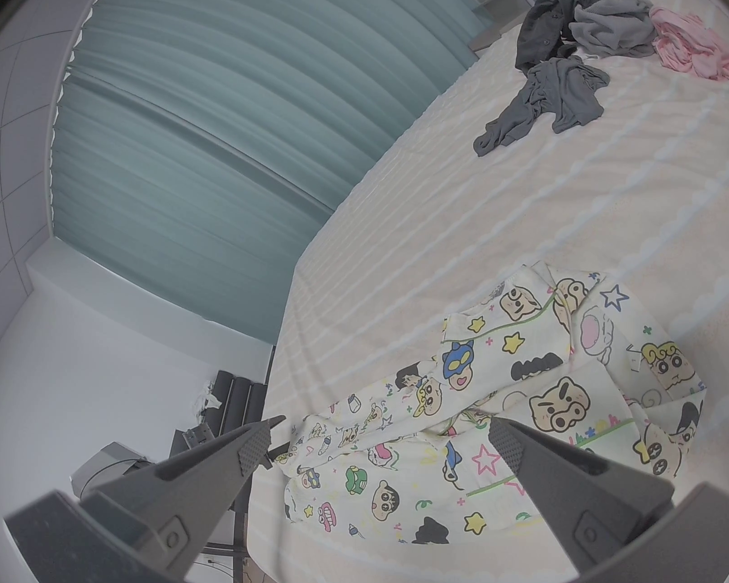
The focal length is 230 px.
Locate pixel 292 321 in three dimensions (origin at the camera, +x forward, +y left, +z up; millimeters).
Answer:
(930, 295, -121)

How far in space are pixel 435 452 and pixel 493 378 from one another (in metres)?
0.098

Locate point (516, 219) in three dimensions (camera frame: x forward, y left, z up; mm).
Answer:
(279, -208, 102)

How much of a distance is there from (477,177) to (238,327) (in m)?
2.429

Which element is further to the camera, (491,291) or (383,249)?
(383,249)

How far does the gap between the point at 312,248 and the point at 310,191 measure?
1.506 feet

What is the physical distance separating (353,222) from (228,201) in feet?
3.550

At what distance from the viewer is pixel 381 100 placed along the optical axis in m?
1.105

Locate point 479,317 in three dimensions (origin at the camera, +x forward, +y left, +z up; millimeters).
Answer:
(251, -133, -28)

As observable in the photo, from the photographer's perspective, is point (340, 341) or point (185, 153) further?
point (185, 153)

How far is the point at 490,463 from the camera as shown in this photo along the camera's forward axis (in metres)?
0.151

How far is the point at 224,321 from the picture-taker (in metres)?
2.143

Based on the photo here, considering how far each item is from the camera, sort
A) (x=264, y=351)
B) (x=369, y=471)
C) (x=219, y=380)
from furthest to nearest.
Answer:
(x=264, y=351)
(x=219, y=380)
(x=369, y=471)

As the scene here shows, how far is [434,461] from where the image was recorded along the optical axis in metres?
0.196

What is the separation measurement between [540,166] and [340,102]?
1264mm

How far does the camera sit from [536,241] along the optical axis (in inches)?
9.51

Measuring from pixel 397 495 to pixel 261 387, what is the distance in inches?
87.92

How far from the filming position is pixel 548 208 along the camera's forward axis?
0.241 meters

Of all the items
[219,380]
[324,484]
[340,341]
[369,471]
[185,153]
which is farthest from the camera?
[219,380]

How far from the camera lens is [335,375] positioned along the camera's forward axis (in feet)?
1.551

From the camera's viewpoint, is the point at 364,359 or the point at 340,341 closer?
the point at 364,359

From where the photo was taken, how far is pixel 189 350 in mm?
1825

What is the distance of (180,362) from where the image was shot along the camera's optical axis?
5.661 ft
